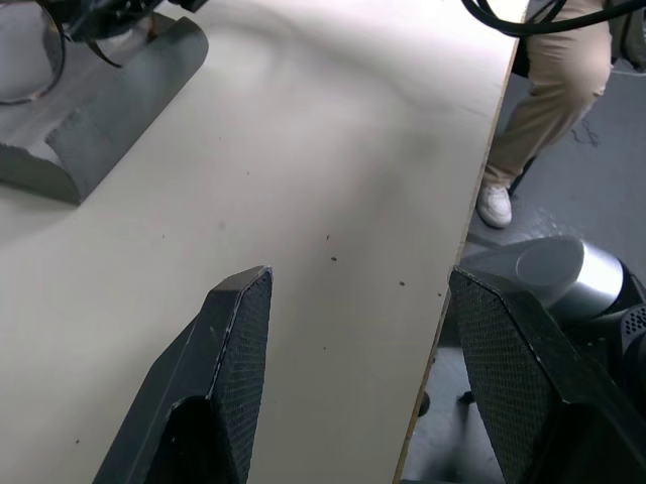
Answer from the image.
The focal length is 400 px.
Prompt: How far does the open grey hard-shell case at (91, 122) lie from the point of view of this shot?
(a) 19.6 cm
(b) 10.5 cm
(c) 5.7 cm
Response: a

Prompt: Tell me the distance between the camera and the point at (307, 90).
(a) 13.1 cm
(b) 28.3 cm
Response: b

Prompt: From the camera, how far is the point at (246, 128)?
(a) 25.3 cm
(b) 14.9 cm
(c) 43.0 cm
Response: a

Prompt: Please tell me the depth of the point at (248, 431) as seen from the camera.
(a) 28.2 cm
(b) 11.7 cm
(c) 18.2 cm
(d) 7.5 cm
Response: d

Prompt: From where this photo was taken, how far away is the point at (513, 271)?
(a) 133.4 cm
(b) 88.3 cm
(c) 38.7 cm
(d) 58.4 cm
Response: c

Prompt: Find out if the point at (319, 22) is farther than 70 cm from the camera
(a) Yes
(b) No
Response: b

